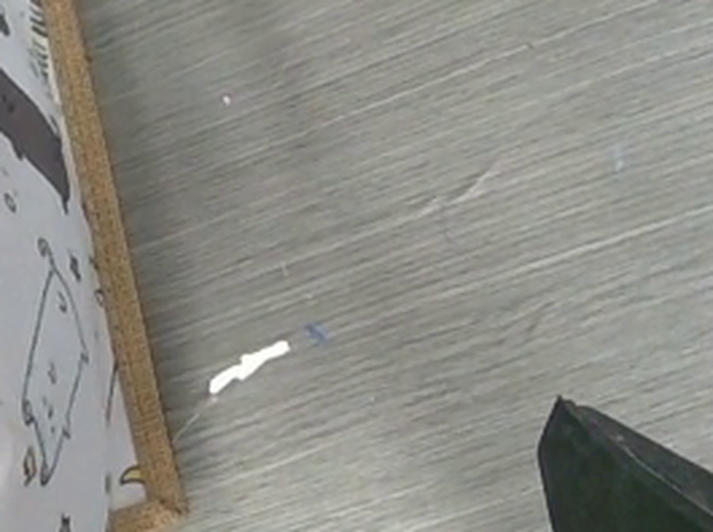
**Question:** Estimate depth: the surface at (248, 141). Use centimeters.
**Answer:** Somewhere near 36.2 centimeters.

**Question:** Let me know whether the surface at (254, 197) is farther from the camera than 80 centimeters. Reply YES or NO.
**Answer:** NO.

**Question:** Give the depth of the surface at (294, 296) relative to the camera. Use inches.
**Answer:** Depth: 14.1 inches.

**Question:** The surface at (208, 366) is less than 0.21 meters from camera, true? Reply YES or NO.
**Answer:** NO.

